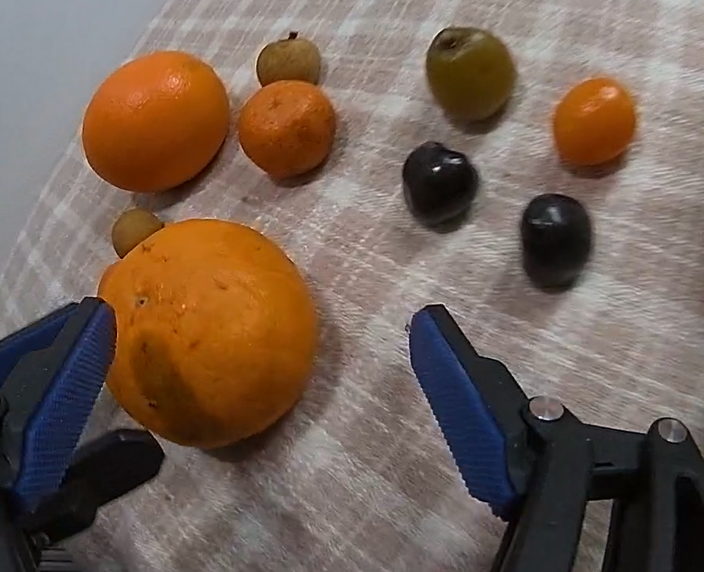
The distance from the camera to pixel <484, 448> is 8 cm.
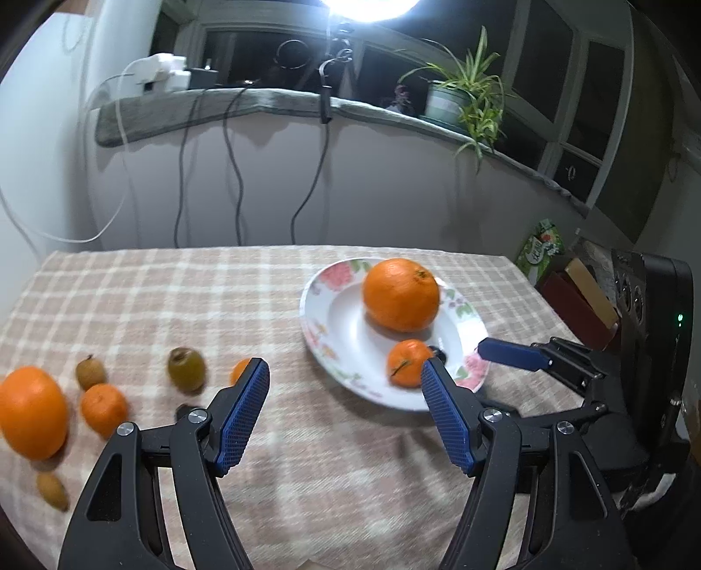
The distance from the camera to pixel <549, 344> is 16 cm.
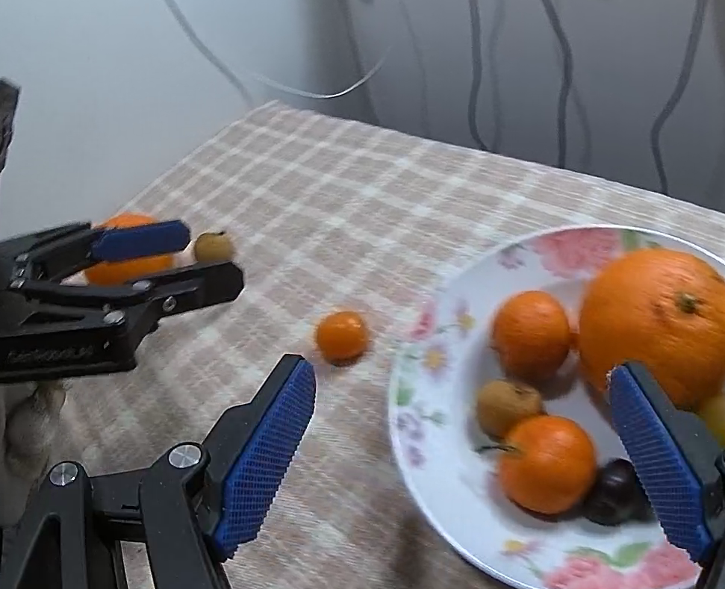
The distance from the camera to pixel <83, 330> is 13 cm.
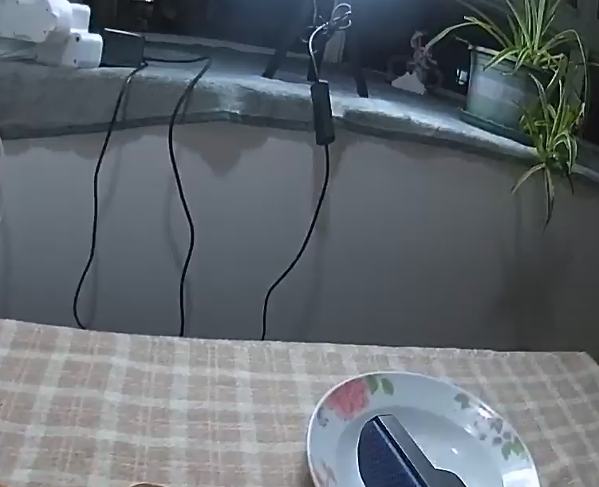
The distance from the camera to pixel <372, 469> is 10 cm.
